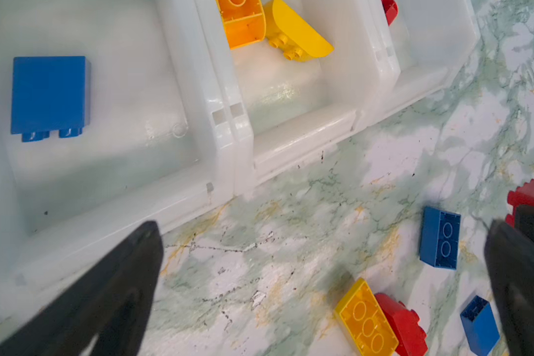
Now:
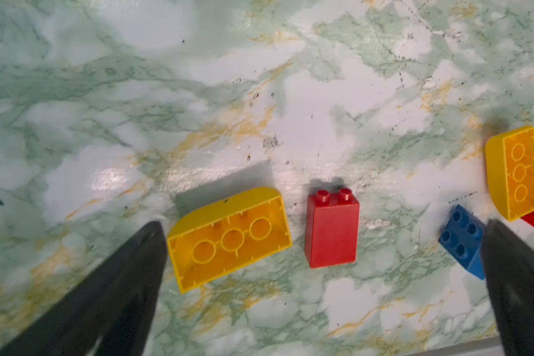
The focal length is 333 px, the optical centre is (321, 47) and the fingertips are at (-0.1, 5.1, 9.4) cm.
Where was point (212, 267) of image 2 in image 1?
out of view
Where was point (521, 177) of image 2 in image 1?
[371, 329]
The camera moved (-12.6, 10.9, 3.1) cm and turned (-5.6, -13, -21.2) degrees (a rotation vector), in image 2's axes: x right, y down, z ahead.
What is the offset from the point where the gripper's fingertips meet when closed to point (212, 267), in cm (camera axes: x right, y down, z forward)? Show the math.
In image 1: out of view, so can't triangulate
Depth ≈ 18.9 cm
Right of the camera ≈ -6.3 cm
Down from the camera ≈ 11.8 cm
Offset = (right, down, depth) − fingertips = (-6.3, 11.8, 18.9) − (-0.1, 5.1, 9.4) = (-6.2, 6.7, 9.5) cm
Between the fingers? no
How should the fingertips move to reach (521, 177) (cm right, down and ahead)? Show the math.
In image 1: (371, 329)
Lens distortion: small
With the camera's turn undone = (371, 329) rotated by (5.6, 13, 21.2) degrees = (346, 296)
Disparity in x = 346 − 521 = -175 px
Pixels from centre = 346 − 321 = 25 px
Depth = (focal length × move right − pixels from centre × move ahead) / disparity = (333 × (-12.6) − 25 × 3.1) / (-175) = (-4195.8 − 77.5) / (-175) = -4273.3 / (-175) = 24.4 cm
Right of the camera ≈ 14.6 cm
Down from the camera ≈ 9.0 cm
Offset = (right, down, depth) − fingertips = (14.6, 9.0, 24.4) − (-0.1, 5.1, 9.4) = (14.7, 3.9, 15.0) cm
Between the fingers? no
